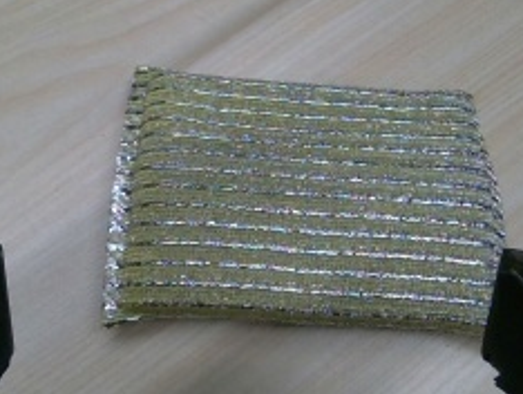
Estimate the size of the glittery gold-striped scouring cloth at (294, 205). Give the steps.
Physical size ≈ 12.6 cm
Endpoints: (115, 195), (501, 217)
Size in the image = √((501 − 115)² + (217 − 195)²) = 387 px
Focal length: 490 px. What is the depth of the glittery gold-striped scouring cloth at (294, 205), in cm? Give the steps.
Depth = focal length × physical size / size in the image = 490 × 12.6 / 387 = 16.0 cm
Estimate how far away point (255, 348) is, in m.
0.155
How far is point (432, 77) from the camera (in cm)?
19.2
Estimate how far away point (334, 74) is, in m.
0.190
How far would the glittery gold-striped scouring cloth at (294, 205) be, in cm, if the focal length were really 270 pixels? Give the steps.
Depth = focal length × physical size / size in the image = 270 × 12.6 / 387 = 8.8 cm
